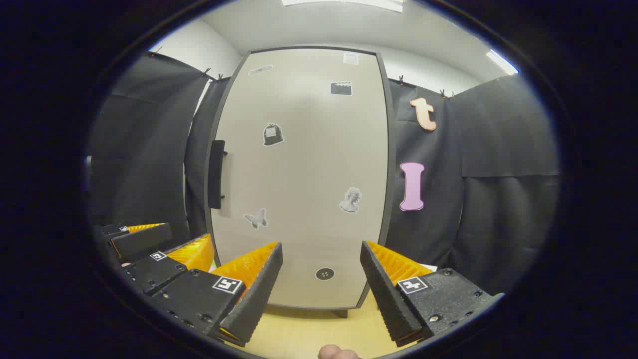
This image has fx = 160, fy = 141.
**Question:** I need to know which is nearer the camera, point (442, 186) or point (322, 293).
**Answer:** Point (322, 293).

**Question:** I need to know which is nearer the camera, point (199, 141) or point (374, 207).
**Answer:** Point (374, 207).

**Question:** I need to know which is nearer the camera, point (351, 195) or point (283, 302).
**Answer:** Point (351, 195).

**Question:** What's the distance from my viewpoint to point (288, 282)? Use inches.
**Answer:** 12.6 inches.

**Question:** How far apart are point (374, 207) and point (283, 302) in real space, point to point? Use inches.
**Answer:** 13.9 inches.

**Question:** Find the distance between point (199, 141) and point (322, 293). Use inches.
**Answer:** 42.8 inches.

